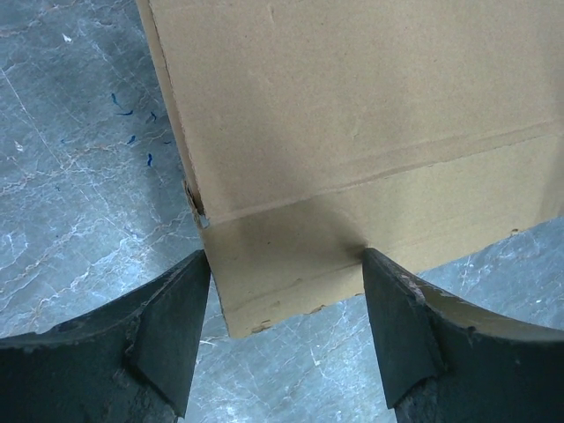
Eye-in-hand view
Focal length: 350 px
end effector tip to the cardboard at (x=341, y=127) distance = 5.9 centimeters.
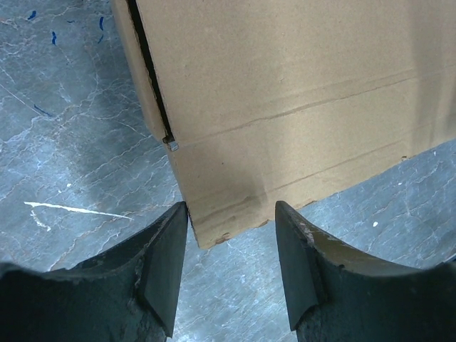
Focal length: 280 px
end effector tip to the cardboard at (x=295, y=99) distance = 6.5 centimeters.
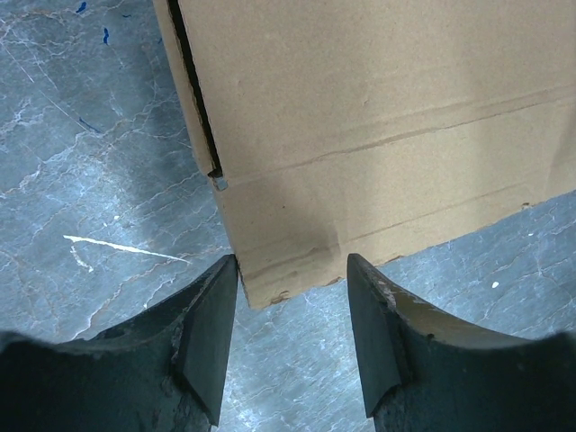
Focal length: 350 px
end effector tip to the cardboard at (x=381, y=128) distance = 6.6 centimeters.
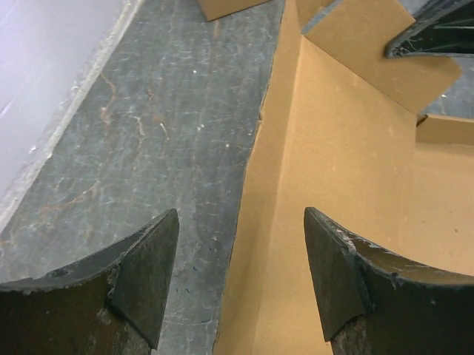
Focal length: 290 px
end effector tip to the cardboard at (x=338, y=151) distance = 13.0 centimeters.
